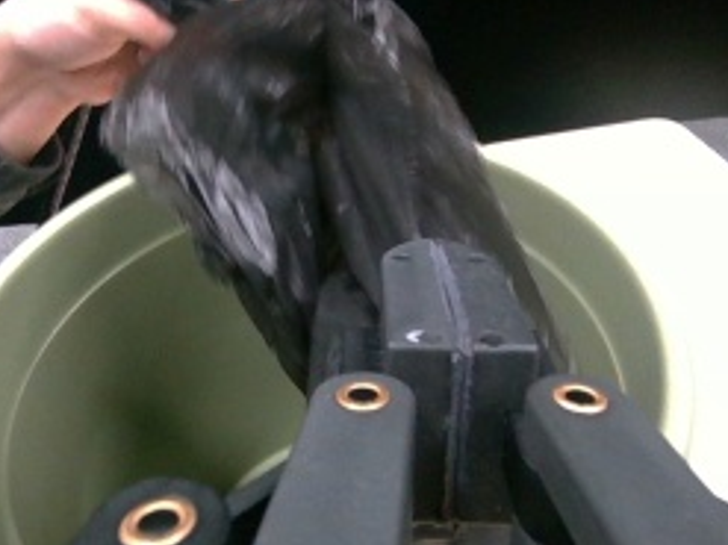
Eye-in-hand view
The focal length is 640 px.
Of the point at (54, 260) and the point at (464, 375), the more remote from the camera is the point at (54, 260).
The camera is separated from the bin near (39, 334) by 22 cm.
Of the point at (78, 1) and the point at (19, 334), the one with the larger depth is the point at (78, 1).
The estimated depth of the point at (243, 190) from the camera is 15 cm.
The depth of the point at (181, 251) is 27 cm.
